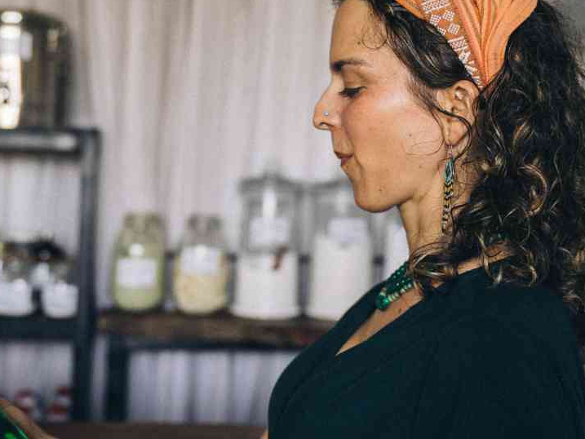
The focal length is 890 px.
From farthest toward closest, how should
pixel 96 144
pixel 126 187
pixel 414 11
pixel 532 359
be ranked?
pixel 126 187 > pixel 96 144 > pixel 414 11 > pixel 532 359

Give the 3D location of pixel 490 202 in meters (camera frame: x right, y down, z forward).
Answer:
(0.19, -0.02, 0.87)

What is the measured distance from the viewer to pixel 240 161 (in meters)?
2.50

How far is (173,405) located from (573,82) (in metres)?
1.83

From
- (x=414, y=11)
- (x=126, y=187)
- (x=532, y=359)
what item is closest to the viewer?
(x=532, y=359)

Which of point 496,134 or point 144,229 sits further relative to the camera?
point 144,229

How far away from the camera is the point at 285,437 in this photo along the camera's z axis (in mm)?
918

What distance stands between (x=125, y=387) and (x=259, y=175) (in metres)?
0.68

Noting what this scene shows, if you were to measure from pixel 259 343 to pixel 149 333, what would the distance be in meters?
0.27

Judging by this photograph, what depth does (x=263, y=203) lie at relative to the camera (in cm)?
232

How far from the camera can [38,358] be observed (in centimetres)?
248

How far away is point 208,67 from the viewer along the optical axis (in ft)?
8.13

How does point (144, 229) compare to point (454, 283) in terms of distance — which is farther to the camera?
point (144, 229)

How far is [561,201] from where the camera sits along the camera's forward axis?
2.94 feet

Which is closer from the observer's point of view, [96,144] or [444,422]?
[444,422]

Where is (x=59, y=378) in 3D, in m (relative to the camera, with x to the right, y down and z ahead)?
(-0.66, 0.45, 2.49)

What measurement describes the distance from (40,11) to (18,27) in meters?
0.26

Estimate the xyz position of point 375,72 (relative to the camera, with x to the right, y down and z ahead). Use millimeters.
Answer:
(84, -149, 905)

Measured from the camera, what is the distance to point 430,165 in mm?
923

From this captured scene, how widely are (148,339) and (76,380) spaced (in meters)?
0.20

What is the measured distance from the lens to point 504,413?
0.73 metres

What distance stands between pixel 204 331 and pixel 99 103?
75 centimetres

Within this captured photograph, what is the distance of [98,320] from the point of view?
218 centimetres
